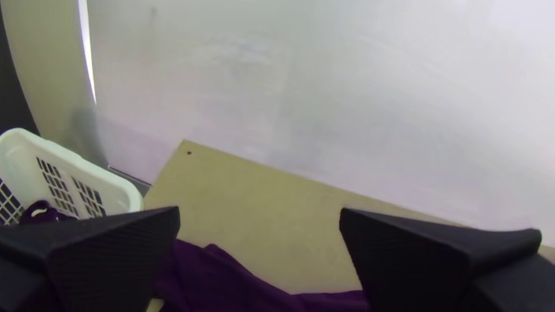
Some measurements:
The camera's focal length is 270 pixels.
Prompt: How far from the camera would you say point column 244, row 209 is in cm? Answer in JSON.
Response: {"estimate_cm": 38.7}

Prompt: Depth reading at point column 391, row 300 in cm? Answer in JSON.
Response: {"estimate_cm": 7.1}

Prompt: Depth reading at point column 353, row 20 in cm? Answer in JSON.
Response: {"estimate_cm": 38.0}

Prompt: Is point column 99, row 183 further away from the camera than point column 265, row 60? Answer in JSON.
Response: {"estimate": false}

